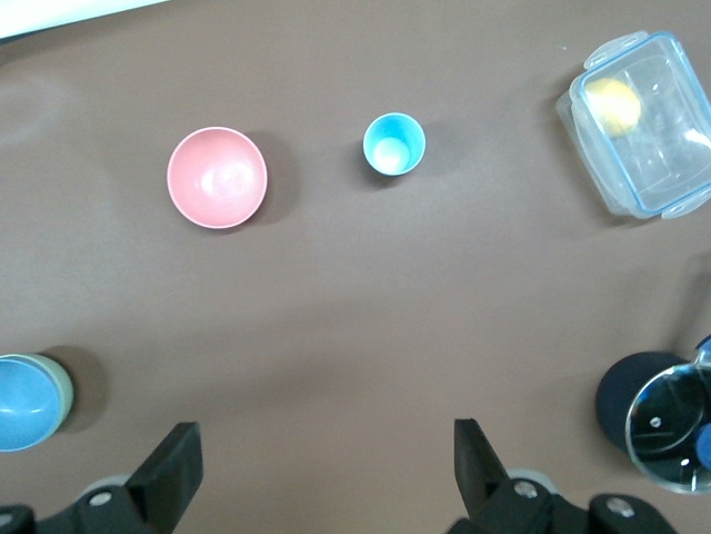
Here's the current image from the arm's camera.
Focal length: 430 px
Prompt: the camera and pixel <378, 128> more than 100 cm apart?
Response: no

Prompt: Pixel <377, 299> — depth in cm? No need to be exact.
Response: It's 63 cm away.

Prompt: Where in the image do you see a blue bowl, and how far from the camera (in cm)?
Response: <22, 404>, 62 cm

